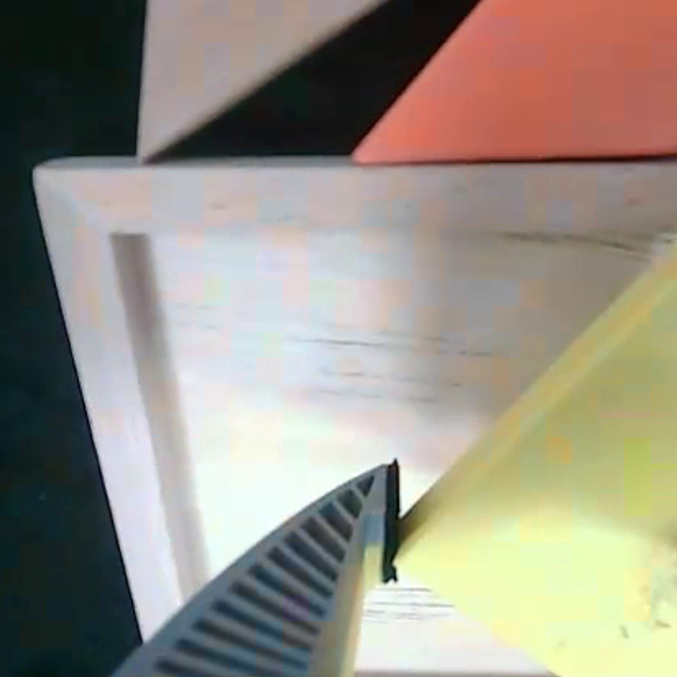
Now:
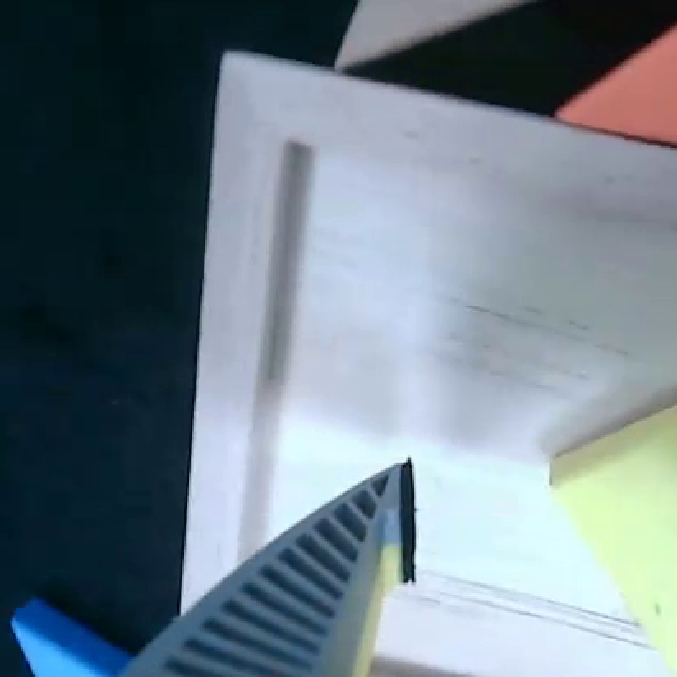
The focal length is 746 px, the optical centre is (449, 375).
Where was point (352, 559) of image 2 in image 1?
on the gripper
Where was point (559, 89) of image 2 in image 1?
[351, 130]
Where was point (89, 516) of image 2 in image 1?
[46, 600]
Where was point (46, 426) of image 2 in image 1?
out of view
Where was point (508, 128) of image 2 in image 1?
[311, 179]
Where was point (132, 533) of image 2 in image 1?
[89, 607]
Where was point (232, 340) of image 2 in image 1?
[122, 420]
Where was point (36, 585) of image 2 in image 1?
[20, 670]
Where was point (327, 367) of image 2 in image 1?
[216, 424]
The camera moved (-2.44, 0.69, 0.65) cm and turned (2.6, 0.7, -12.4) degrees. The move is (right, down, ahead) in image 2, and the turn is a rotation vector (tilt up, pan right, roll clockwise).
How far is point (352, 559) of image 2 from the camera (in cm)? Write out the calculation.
Same point in image 1: it moves with the camera, so can't triangulate
Estimated depth ≈ 10.3 cm
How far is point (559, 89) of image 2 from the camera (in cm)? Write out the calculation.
Same point in image 1: (351, 130)
Lens distortion: small
Without the rotation = (351, 130) rotated by (-2.6, -0.7, 12.4) degrees = (394, 150)
Parallax in x = 394 − 559 = -165 px
Pixels from centre = 394 − 449 = -55 px
Depth = (focal length × move right − pixels from centre × move ahead) ÷ parallax = (746 × (-2.44) − (-55) × 0.65) ÷ (-165) = (-1820.24 − (-35.75)) ÷ (-165) = -1784.49 ÷ (-165) = 10.8 cm
